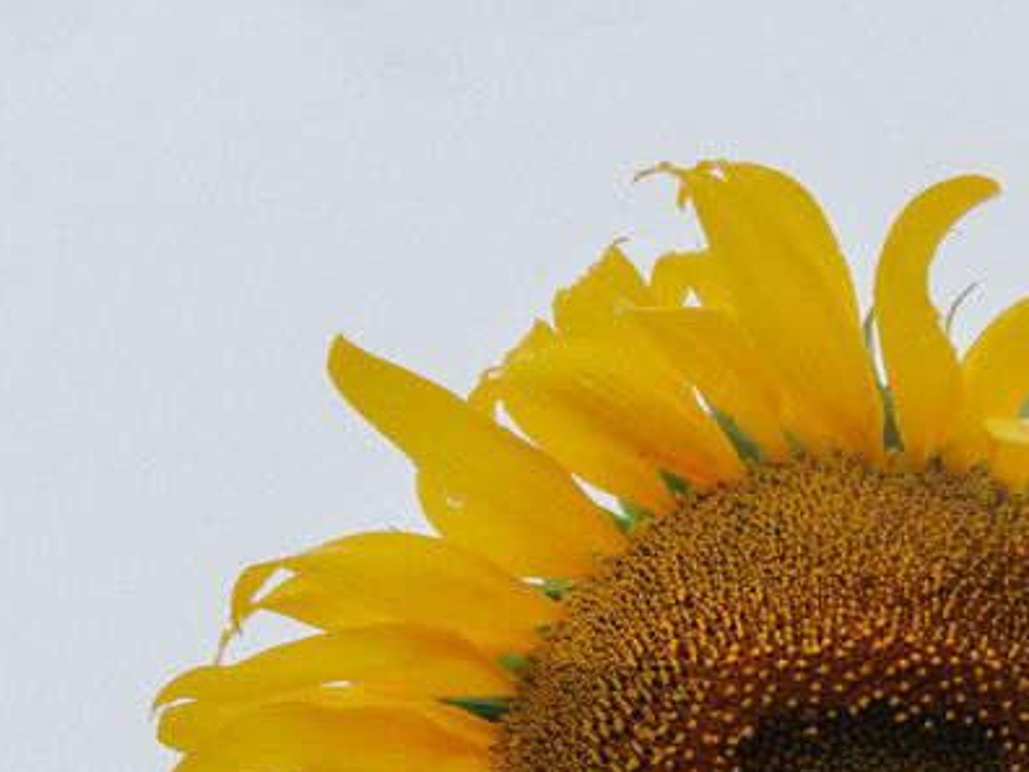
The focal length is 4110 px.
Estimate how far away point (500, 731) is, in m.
0.758
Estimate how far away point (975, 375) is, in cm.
72.3
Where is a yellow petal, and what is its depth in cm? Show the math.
Location: (476, 469)
Edge pixels: (331, 352), (585, 560)
Size in pixels = sqrt((585 - 331)**2 + (560 - 352)**2) = 328 px
Physical size ~ 5.9 cm
Depth = focal length * physical size / size in pixels = 4110 * 5.9 / 328 = 73.9 cm
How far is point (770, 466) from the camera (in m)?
0.749
